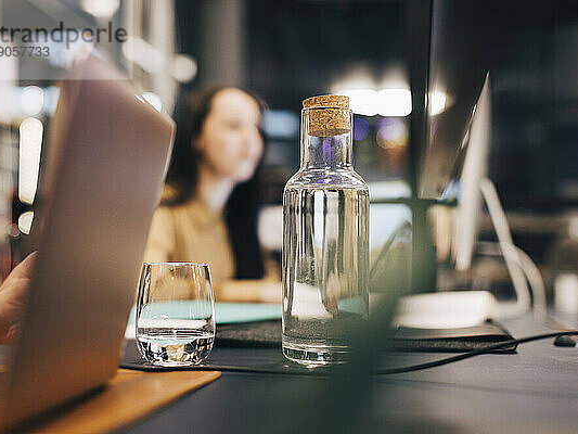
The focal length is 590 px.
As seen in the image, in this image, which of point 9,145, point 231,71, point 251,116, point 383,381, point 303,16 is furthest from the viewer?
point 303,16

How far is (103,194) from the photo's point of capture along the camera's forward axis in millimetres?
326

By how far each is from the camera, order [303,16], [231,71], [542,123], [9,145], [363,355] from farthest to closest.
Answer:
[303,16]
[542,123]
[231,71]
[9,145]
[363,355]

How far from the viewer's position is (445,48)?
0.33 metres

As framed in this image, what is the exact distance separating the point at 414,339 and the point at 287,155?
535 cm

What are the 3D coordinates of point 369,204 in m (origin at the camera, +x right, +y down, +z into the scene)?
(0.07, -0.01, 0.52)

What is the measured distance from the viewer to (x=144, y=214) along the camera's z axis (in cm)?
41

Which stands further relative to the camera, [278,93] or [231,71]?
[278,93]

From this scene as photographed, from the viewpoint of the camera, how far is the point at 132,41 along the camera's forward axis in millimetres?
3118

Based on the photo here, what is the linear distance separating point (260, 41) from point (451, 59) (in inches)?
226

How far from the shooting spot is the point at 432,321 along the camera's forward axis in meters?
0.70

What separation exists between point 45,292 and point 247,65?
459 cm

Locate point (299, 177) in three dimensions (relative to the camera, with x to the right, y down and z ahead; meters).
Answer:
(0.01, -0.03, 0.51)

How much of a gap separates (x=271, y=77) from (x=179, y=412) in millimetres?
6216

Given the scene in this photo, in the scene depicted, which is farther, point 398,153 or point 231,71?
point 398,153

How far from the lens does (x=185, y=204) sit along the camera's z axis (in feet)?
7.22

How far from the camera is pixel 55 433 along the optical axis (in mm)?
283

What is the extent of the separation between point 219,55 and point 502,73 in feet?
12.3

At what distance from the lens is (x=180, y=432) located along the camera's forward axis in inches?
11.6

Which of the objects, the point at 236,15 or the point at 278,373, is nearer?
the point at 278,373

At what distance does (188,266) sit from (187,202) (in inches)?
68.3

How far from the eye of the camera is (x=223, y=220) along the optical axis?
2.26 meters

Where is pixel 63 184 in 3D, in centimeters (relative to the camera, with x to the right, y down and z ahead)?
(-10, -1, 28)
